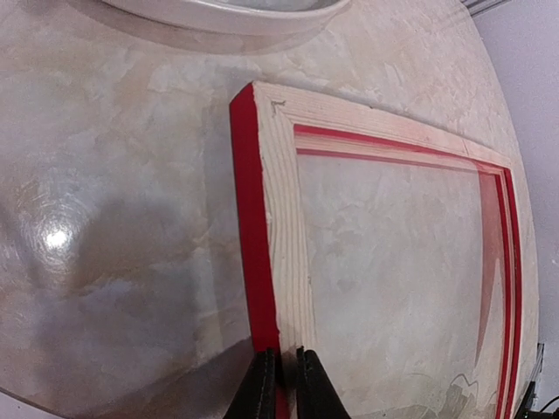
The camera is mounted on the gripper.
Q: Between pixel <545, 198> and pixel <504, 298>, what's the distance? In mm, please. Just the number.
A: 328
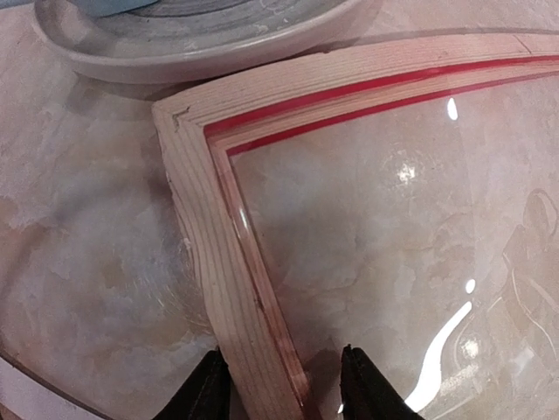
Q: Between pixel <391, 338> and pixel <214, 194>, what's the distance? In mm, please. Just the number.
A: 80
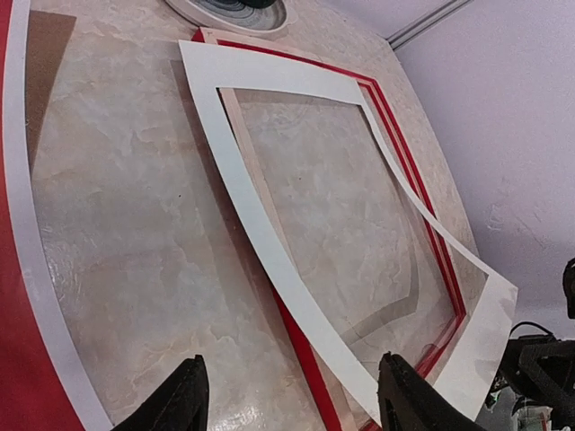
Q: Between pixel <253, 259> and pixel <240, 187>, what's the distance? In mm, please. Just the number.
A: 57
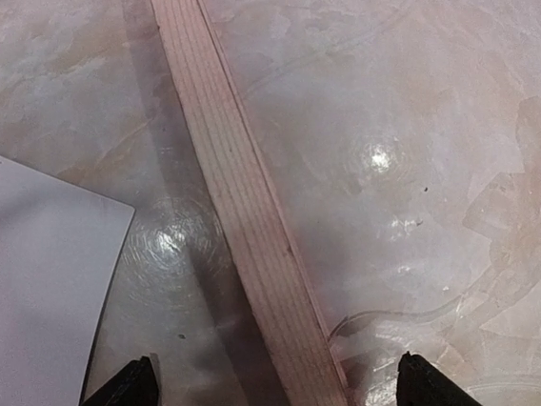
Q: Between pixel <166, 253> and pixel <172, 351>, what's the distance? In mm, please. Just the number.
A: 32
